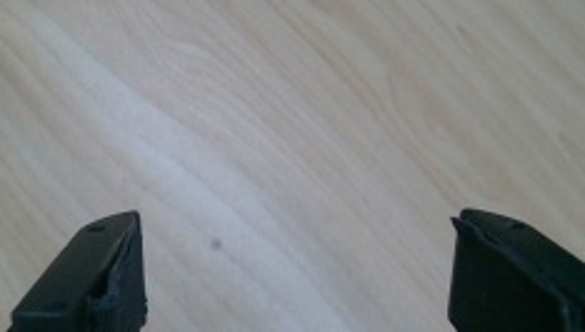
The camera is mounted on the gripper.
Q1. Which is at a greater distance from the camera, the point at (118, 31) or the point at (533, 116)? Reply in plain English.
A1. Of the point at (118, 31) and the point at (533, 116), the more distant from the viewpoint is the point at (533, 116).

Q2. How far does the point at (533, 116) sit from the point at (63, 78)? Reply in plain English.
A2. The point at (533, 116) lies at a distance from the point at (63, 78) of about 224 millimeters.

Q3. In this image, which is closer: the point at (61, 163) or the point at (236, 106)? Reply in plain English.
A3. Of the point at (61, 163) and the point at (236, 106), nearest the camera position is the point at (61, 163).

